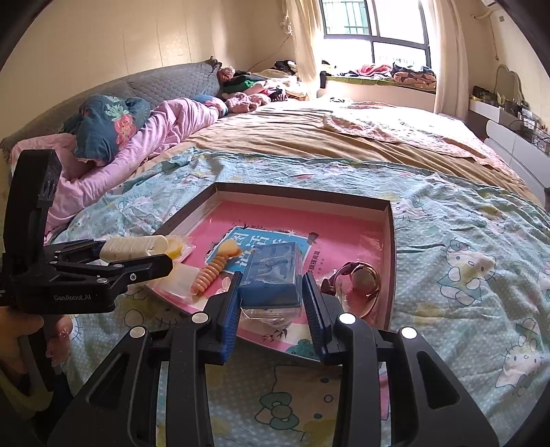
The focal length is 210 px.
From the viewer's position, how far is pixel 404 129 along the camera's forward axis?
26.18 inches

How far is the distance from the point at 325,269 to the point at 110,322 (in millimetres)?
281

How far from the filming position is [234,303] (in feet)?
0.297

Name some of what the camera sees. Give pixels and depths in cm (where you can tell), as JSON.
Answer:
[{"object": "orange spiral hair tie", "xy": [210, 271]}, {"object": "rose-coloured watch", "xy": [361, 278], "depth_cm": 19.5}]

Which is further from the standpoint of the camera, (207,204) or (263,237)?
(207,204)

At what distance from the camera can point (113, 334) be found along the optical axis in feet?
0.581

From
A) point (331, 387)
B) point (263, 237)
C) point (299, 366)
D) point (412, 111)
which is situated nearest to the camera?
point (331, 387)

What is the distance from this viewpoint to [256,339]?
17.7 cm

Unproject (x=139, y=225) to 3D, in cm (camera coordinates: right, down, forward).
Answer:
(-27.1, -0.3, 36.8)

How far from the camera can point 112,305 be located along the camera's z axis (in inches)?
3.54

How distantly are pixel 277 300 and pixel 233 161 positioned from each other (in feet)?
1.689

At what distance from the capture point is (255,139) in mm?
709

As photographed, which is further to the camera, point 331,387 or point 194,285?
point 194,285

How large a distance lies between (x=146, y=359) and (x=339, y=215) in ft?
0.979

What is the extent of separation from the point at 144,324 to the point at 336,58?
339.9cm

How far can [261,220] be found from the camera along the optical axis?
0.324 metres

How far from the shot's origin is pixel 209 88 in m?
1.686

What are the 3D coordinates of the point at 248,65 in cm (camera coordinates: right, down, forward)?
(-32.5, -217.6, 223.3)
